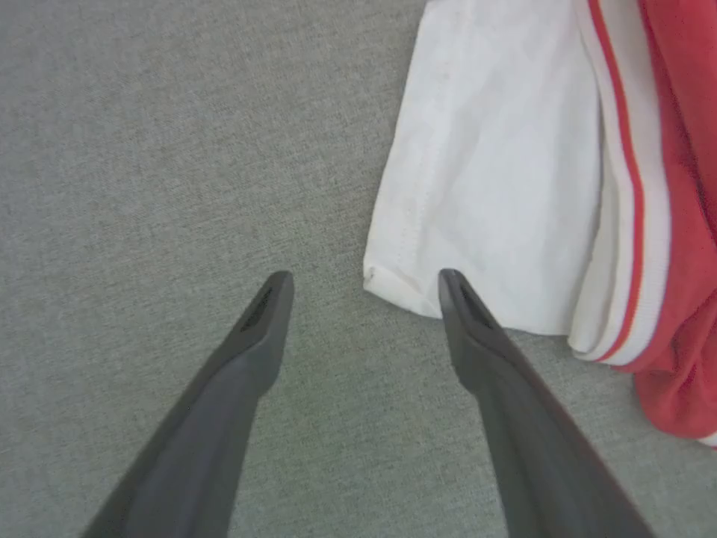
Input: If I drew a straight line from the spot at (101, 180) to the grey cushion seen at (62, 164), how long would it be, in mm? Tell me briefly.
Output: Best guess: 21 millimeters.
Input: Depth estimate for the grey cushion seen at (62, 164), please. Give it in mm. Tell me briefly.
Output: Looks like 146 millimeters.
Input: How far away does the spot at (588, 349) sit from the point where this was shot, in mm? Tell me briefly.
Output: Somewhere near 123 millimeters.
Input: Tell me how far it is between the spot at (373, 291) and the spot at (19, 241). Give it in mm. Tell me briefly.
Output: Roughly 150 millimeters.
Input: Depth of the spot at (101, 180) from the viewer, in mm? Tell me briefly.
Output: The depth is 144 millimeters.
Input: What's the distance to the spot at (58, 167) from the camera position, in mm? Tell me briefly.
Output: I'd say 146 millimeters.
